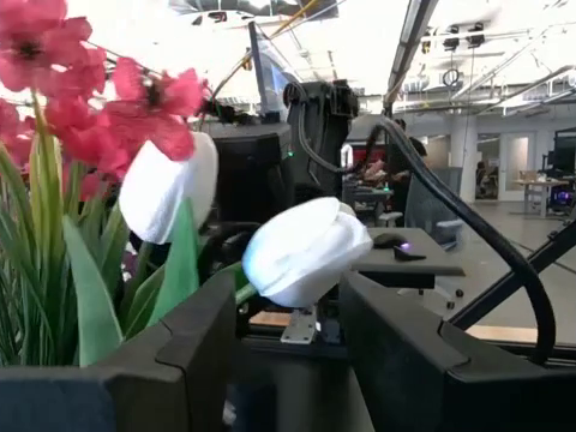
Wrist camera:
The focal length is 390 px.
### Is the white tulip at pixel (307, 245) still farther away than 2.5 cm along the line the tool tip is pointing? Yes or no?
Yes.

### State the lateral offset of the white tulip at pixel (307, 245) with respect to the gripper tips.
About 1.1 cm right, I think.

